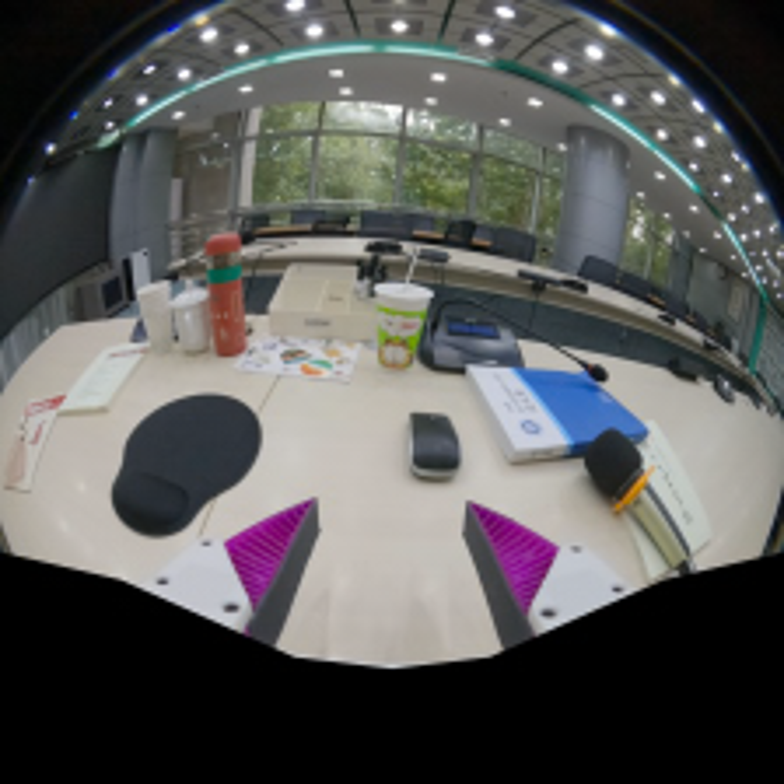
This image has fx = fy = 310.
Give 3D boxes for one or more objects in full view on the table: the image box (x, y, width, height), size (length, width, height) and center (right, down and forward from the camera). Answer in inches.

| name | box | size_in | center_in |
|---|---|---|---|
| black computer mouse | [410, 413, 52, 67] | [3.1, 2.1, 1.2] | [1.8, 2.5, 13.6] |

